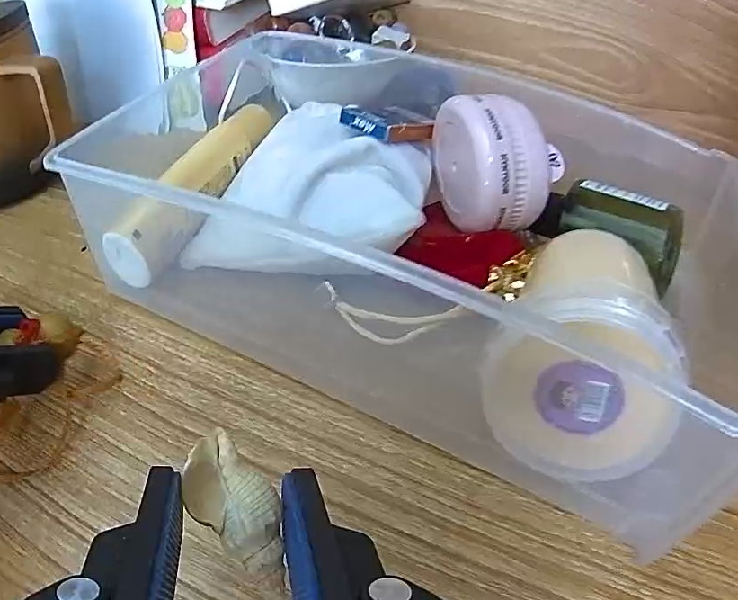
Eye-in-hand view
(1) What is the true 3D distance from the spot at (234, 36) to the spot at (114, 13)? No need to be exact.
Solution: about 79 mm
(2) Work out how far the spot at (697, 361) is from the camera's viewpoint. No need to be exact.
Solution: about 210 mm
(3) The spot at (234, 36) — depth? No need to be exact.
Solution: about 327 mm
